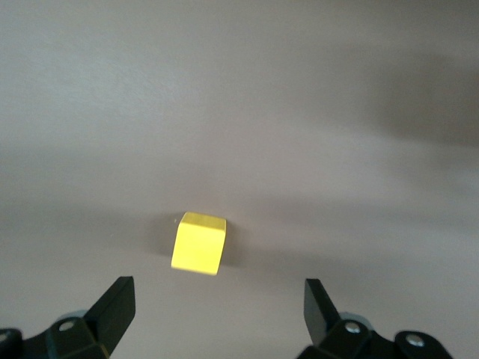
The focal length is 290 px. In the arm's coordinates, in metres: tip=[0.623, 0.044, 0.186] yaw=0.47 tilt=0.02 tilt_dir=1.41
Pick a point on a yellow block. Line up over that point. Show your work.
Yellow block: pixel (202, 232)
Spot straight below the gripper: (229, 214)
Error right in the picture ~ -0.028 m
Error up in the picture ~ -0.008 m
Picture right, in the arm's axes = (cos(yaw), sin(yaw)) = (cos(0.47), sin(0.47)) = (0.892, 0.453)
Picture up, in the arm's axes = (-sin(yaw), cos(yaw)) = (-0.453, 0.892)
Move = error right * picture right + error up * picture up = -0.028 * (0.892, 0.453) + (-0.008) * (-0.453, 0.892) = (-0.021, -0.020) m
Goal = tip + move = (0.623, 0.044) + (-0.021, -0.020) = (0.602, 0.024) m
Distance to move = sqrt((-0.021)**2 + (-0.020)**2) = 0.029 m
Already lined up (within 0.02 m)? 0.029 >= 0.02, so no
